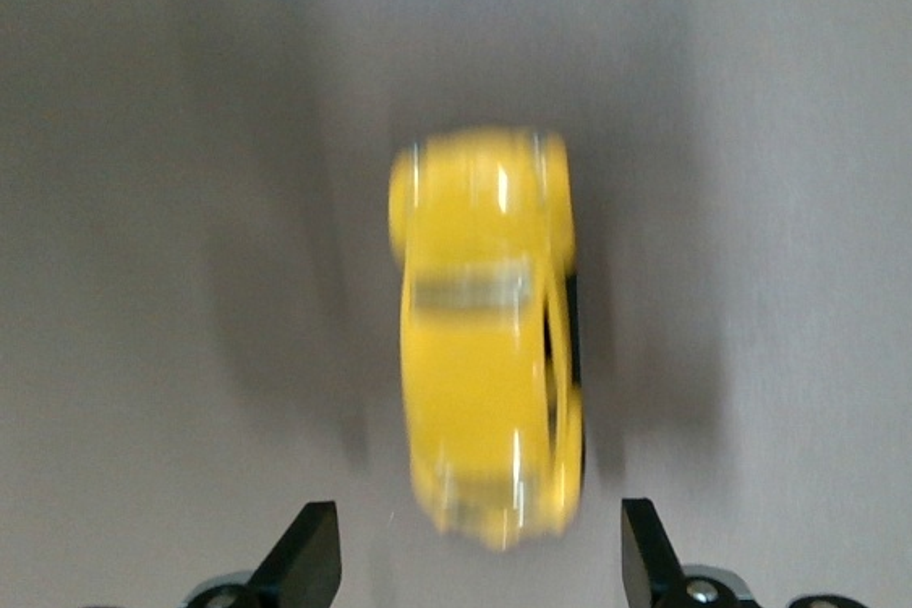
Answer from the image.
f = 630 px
I need the distance between the fingertips and the yellow beetle car at pixel (480, 206). In inches, please. Answer in a sentence.
That's about 3 inches.

